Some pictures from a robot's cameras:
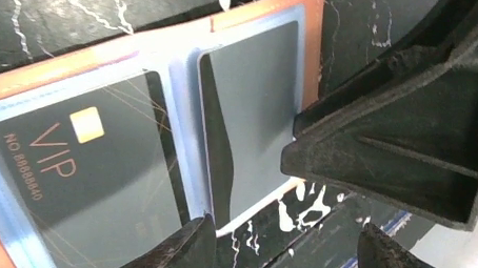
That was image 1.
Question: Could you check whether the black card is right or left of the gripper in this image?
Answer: left

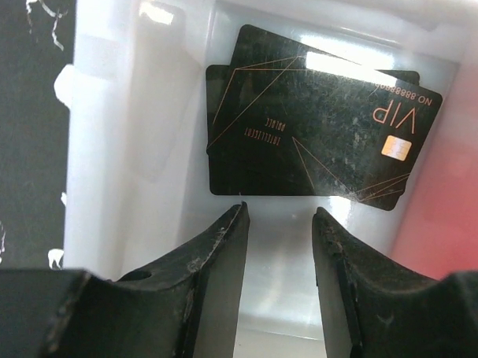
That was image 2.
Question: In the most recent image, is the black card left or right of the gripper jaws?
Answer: right

